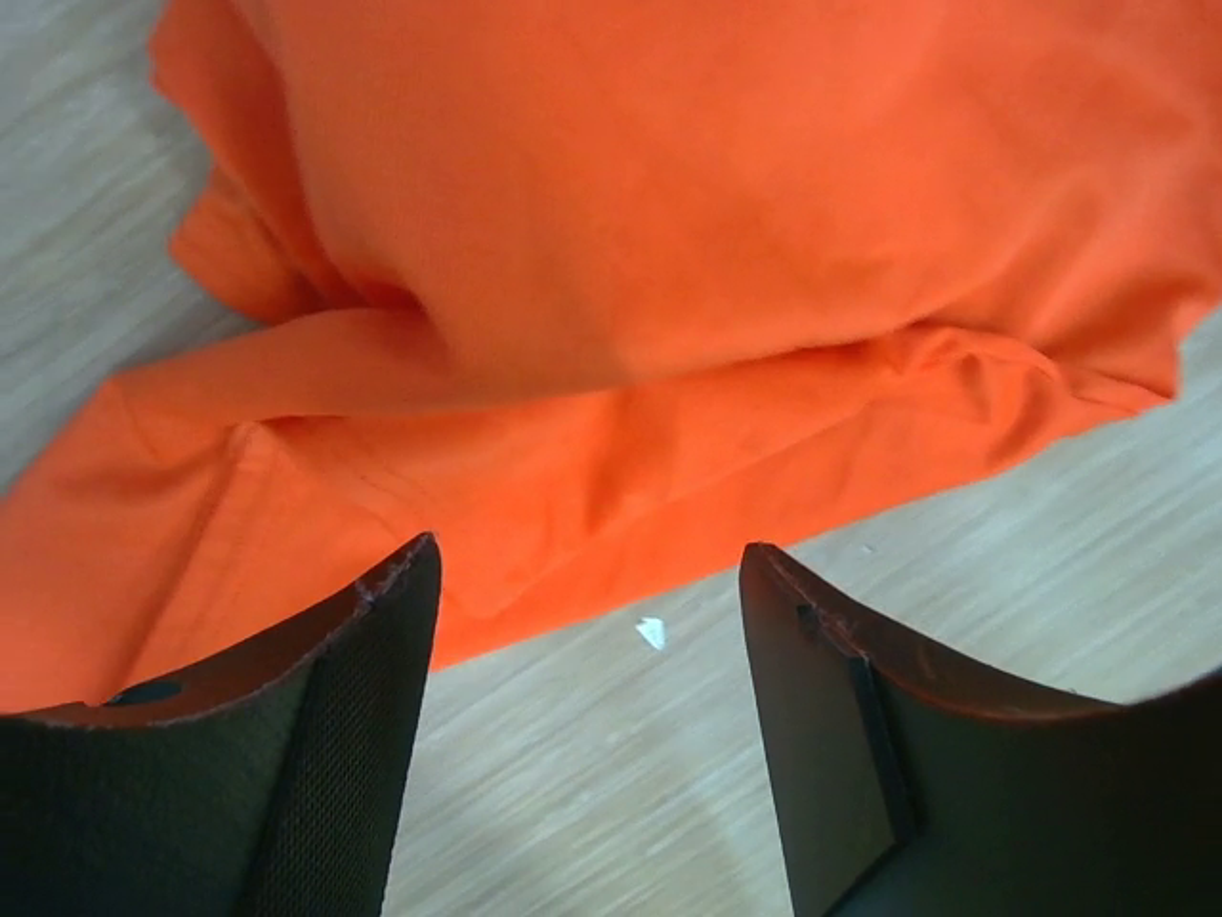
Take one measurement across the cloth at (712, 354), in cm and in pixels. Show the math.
True span ~ 32.6 cm
Endpoints: (184, 354), (1175, 354)
Span in pixels = 1175 - 184 = 991 px
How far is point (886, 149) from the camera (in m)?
0.211
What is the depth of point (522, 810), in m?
0.315
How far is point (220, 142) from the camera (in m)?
0.168
